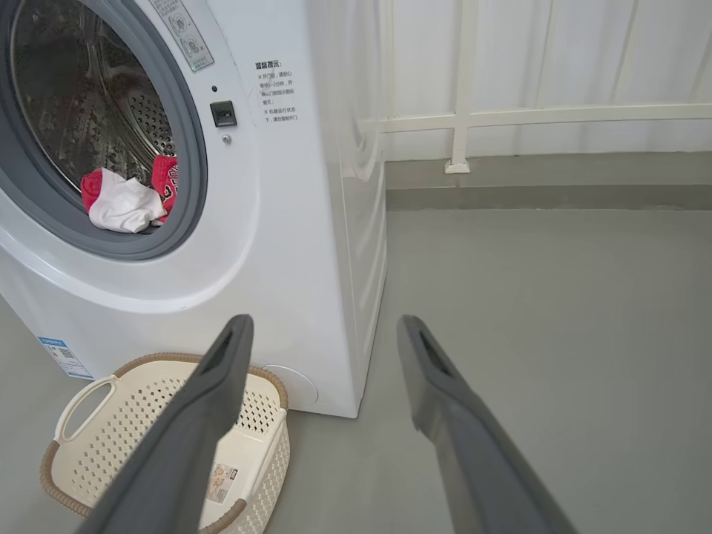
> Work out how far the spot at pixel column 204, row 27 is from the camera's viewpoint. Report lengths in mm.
310 millimetres.
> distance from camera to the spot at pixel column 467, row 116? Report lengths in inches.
47.3 inches.
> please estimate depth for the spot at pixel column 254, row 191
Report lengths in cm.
38.5 centimetres.
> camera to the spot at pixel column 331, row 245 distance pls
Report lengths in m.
0.389 metres.
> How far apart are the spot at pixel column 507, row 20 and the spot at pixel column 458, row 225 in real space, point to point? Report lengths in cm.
58.4 centimetres.
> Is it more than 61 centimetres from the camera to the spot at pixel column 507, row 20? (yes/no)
Yes.
